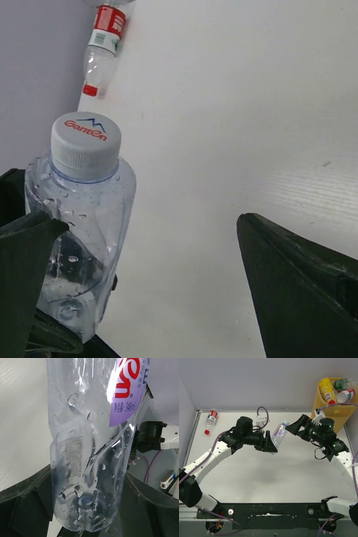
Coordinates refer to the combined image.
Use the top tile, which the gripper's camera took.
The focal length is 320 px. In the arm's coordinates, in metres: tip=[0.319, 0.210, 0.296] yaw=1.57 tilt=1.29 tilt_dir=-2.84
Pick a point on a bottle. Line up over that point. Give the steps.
Bottle: at (79, 216)
Spot straight below the gripper: (345, 248)
Error right in the image ≈ -0.016 m
Error up in the image ≈ -0.001 m
Image right, in the arm's axes = (cos(yaw), sin(yaw)) = (cos(1.57), sin(1.57)) = (0.001, 1.000)
Image up, in the arm's axes = (-sin(yaw), cos(yaw)) = (-1.000, 0.001)
Move = error right × image right + error up × image up = -0.016 × (0.001, 1.000) + (-0.001) × (-1.000, 0.001) = (0.001, -0.016) m
Goal = tip + move = (0.319, 0.210) + (0.001, -0.016) = (0.320, 0.194) m
Length of the move = √(0.001² + (-0.016)²) = 0.016 m
Lined up before the move (within 0.02 m)? 0.016 < 0.02, so yes
